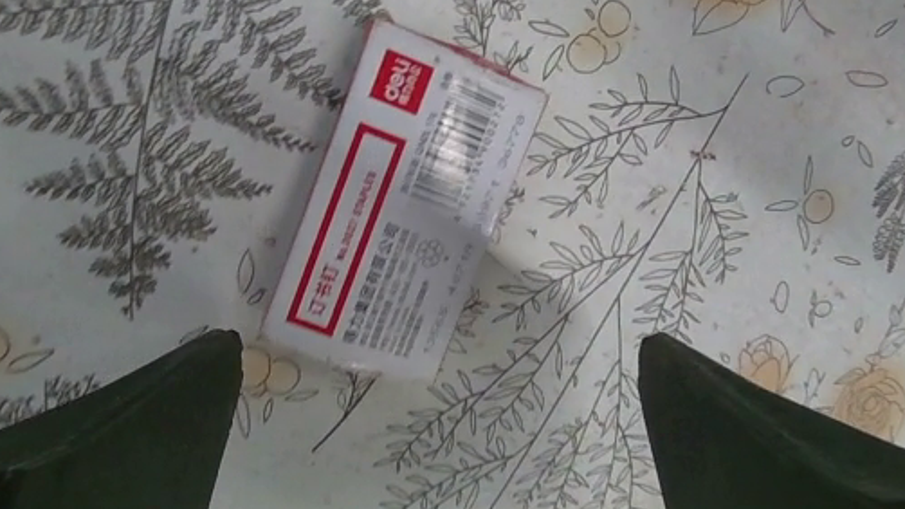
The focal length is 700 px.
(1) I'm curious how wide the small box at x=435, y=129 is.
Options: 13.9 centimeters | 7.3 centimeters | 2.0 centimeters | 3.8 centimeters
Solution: 3.8 centimeters
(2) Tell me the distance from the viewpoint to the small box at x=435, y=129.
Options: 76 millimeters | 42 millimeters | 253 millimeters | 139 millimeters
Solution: 139 millimeters
